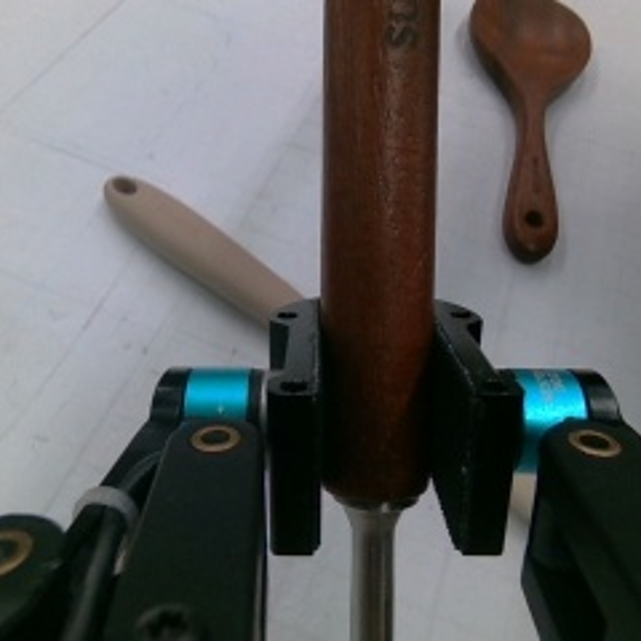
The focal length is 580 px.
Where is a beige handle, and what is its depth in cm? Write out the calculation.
Pixel: (164, 223)
Edge pixels: (181, 270), (213, 227)
Apparent span = √((213 − 181)² + (270 − 227)²) = 54 px
Actual span ≈ 2.1 cm
Depth = focal length × actual span ÷ apparent span = 580 × 2.1 ÷ 54 = 22.6 cm
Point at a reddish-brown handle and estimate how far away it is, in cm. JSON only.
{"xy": [530, 225], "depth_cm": 26.5}
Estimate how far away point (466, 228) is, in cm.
26.8
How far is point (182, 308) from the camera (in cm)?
22.8
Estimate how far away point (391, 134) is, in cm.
7.9
